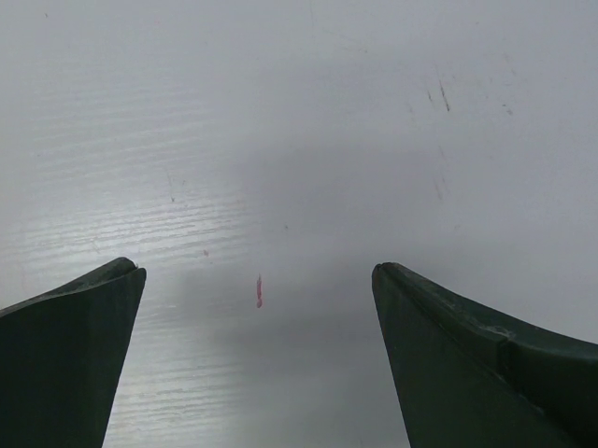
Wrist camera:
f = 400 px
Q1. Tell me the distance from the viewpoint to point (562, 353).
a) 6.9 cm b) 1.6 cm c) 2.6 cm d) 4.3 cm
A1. a) 6.9 cm

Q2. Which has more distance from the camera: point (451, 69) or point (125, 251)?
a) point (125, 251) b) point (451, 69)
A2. b) point (451, 69)

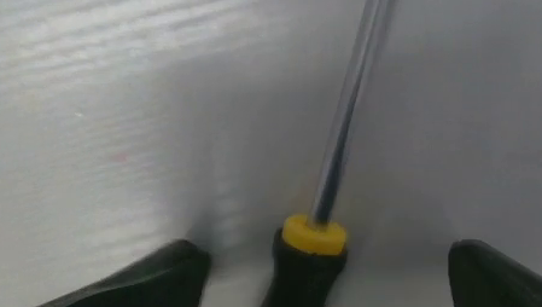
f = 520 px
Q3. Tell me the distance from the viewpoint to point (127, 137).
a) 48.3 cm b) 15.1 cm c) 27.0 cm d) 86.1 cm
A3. b) 15.1 cm

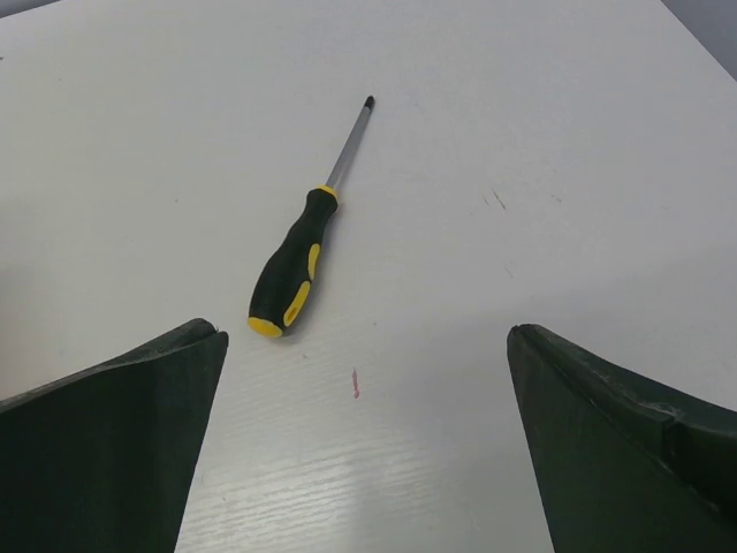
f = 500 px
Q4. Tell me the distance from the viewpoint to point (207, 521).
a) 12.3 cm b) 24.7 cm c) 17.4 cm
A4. b) 24.7 cm

